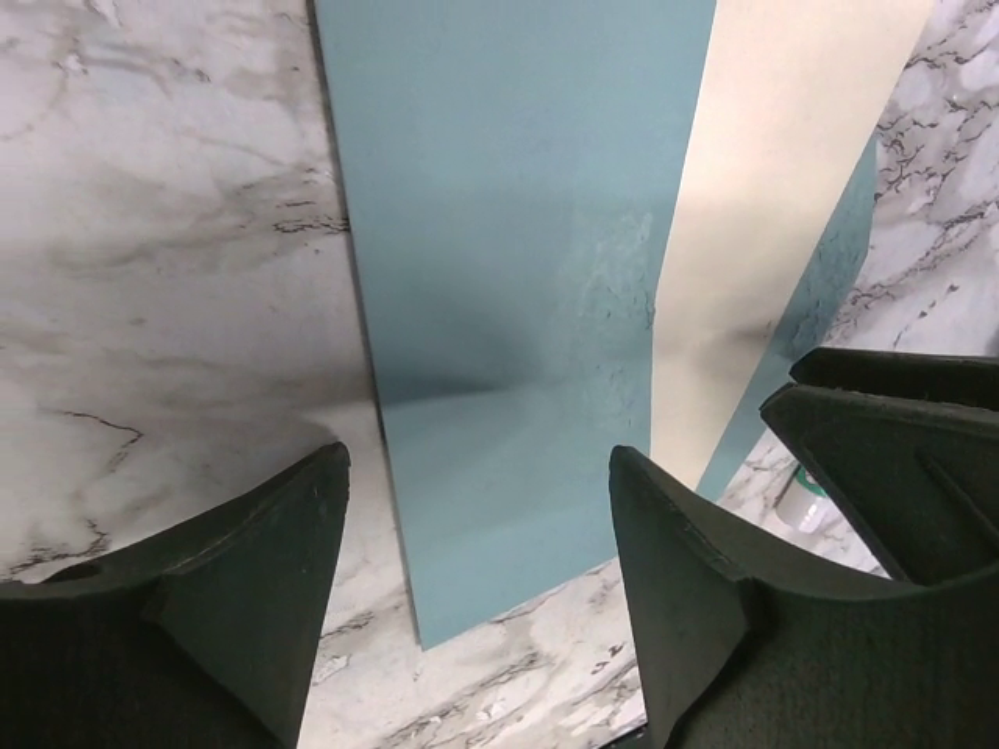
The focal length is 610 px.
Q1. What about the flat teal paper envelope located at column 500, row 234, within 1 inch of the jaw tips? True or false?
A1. False

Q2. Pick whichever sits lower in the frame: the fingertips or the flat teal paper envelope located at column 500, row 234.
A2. The fingertips

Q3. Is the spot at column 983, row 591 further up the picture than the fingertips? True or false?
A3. False

